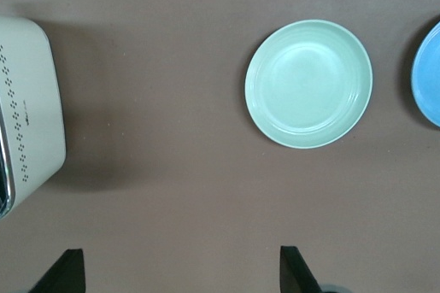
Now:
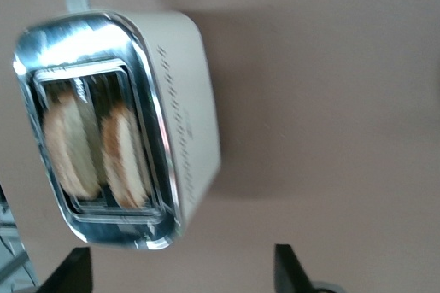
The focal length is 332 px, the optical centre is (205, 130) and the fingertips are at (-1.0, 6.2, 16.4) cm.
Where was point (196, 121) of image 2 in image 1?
[37, 112]
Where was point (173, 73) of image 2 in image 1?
[9, 66]
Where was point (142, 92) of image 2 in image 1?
out of view
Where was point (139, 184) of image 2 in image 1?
out of view
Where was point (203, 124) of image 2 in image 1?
[46, 116]
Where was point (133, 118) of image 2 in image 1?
out of view
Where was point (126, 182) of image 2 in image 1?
out of view
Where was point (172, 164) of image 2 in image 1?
[3, 144]
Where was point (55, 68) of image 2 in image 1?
out of view
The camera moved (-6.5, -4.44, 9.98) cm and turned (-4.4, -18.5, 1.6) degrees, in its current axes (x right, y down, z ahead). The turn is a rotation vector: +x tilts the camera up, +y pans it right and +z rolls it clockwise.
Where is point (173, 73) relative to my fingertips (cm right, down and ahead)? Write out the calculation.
Same point in image 1: (9, 66)
Lens distortion: small
With the camera's turn undone = (9, 66) rotated by (4.4, 18.5, -1.6) degrees = (130, 52)
Shift in x = 130 − 173 = -43 px
Pixels from centre = 130 − 205 = -75 px
Depth = (focal length × move right − pixels from centre × move ahead) / shift = (332 × (-6.5) − (-75) × 9.98) / (-43) = (-2158 − (-748.5)) / (-43) = -1409.5 / (-43) = 32.8 cm
Right of the camera = (x − centre x) × depth / focal length = (173 − 205) × 32.8 / 332 = -3.2 cm
Down from the camera = (y − centre y) × depth / focal length = (73 − 130) × 32.8 / 332 = -5.6 cm
From the fingertips = (right, down, depth) − fingertips = (-3.2, -5.6, 32.8) − (-1.0, 6.2, 16.4) = (-2.2, -11.8, 16.4) cm
If I closed now, would that point be between the fingertips? no
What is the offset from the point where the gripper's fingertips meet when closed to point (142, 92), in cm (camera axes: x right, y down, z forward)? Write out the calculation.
Same point in image 1: out of view, so can't triangulate
Depth ≈ 29.7 cm
Right of the camera = (x − centre x) × depth / focal length = (142 − 205) × 29.7 / 332 = -5.6 cm
Down from the camera = (y − centre y) × depth / focal length = (92 − 130) × 29.7 / 332 = -3.4 cm
From the fingertips = (right, down, depth) − fingertips = (-5.6, -3.4, 29.7) − (-1.0, 6.2, 16.4) = (-4.6, -9.6, 13.3) cm
If I closed now, would that point be between the fingertips? no
